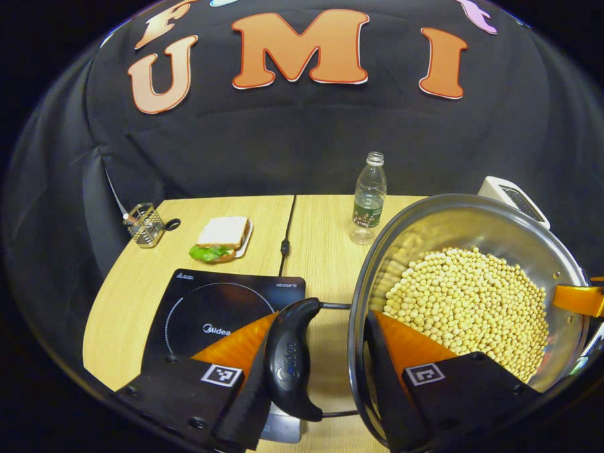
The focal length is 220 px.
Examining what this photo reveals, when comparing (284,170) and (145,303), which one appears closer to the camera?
(145,303)

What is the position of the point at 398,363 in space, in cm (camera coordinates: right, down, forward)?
(3.8, 6.5, 6.6)

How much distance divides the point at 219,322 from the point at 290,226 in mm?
266

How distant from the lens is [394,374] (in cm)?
5.8

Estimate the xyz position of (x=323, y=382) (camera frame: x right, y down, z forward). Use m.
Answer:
(0.020, 0.216, 0.196)

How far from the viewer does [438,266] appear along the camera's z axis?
0.168 m

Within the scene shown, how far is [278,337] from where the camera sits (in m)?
0.100

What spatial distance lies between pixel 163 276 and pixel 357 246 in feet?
1.254

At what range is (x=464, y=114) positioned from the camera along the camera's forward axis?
344 millimetres

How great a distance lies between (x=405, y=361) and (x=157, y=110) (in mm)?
683

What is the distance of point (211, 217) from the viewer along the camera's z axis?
19.67 inches

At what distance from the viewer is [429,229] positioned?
165mm

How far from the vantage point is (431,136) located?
0.417 meters

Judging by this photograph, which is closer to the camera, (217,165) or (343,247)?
(343,247)

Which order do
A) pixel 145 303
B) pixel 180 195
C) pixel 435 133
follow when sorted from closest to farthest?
pixel 145 303 < pixel 435 133 < pixel 180 195

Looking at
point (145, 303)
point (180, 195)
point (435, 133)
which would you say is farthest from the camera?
point (180, 195)

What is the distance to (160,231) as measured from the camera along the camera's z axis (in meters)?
0.445

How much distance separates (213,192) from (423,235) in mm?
594

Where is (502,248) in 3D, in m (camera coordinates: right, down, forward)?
(0.211, 0.028, 0.153)

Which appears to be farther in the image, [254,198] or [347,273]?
[254,198]

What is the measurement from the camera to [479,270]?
0.496ft

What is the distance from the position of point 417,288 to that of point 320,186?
45.1cm

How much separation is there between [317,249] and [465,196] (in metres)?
0.279
